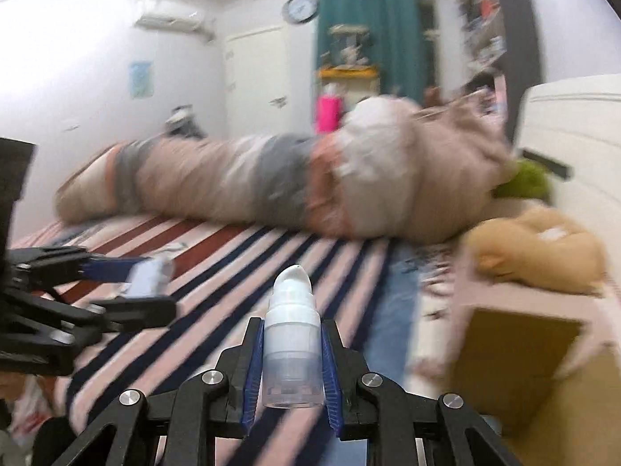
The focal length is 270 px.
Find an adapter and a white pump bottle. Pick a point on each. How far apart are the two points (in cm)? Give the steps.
Adapter: pixel (148, 281), depth ≈ 16.3 cm
White pump bottle: pixel (293, 341), depth ≈ 10.3 cm
Offset across the image ≈ 9.5 cm
Depth offset = 16.3 - 10.3 = 6.0 cm
Total distance = √(offset across the image² + depth offset²) = √(9.5² + 6.0²) = 11.2 cm
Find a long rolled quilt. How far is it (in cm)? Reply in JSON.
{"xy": [244, 177], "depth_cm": 68.7}
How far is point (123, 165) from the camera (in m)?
0.769
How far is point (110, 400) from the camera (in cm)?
28.1
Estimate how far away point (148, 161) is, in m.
0.764
